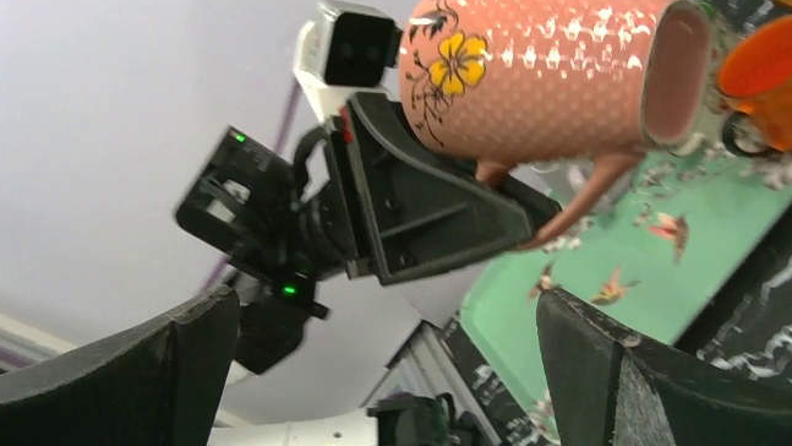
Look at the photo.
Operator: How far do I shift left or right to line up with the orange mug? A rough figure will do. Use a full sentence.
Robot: The left-right offset of the orange mug with respect to the end effector is 31 centimeters right.
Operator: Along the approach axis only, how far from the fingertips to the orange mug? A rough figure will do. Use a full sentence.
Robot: Looking down the gripper's axis, the fingertips are behind the orange mug by 28 centimeters.
